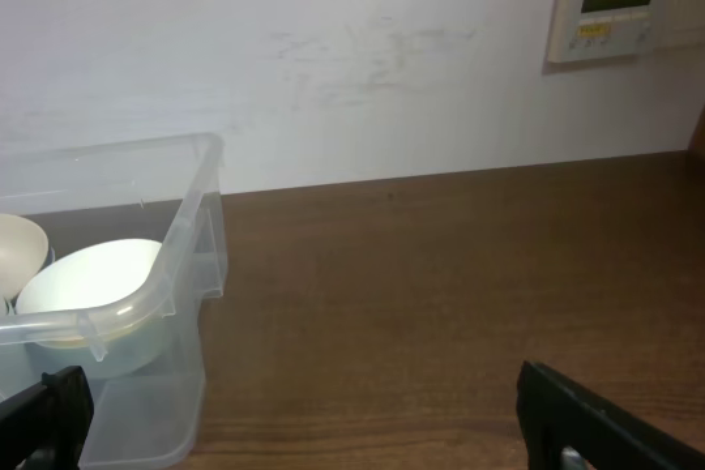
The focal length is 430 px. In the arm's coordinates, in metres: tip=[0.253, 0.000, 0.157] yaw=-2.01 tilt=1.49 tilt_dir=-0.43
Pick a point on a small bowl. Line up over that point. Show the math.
Small bowl: pixel (89, 282)
Going straight down, the gripper lands: below the picture
Gap right in the picture ≈ -0.185 m
Gap up in the picture ≈ 0.222 m
Picture right, in the arm's axes = (cos(yaw), sin(yaw)) = (cos(-2.01), sin(-2.01)) = (-0.425, -0.905)
Picture up, in the arm's axes = (-sin(yaw), cos(yaw)) = (0.905, -0.425)
Move = gap right × picture right + gap up × picture up = -0.185 × (-0.425, -0.905) + 0.222 × (0.905, -0.425) = (0.280, 0.073) m
Goal = tip + move = (0.253, 0.000) + (0.280, 0.073) = (0.533, 0.073) m
Length of the move = √(0.280² + 0.073²) = 0.289 m
Lined up to begin with (within 0.02 m)? 0.289 ≥ 0.02, so no
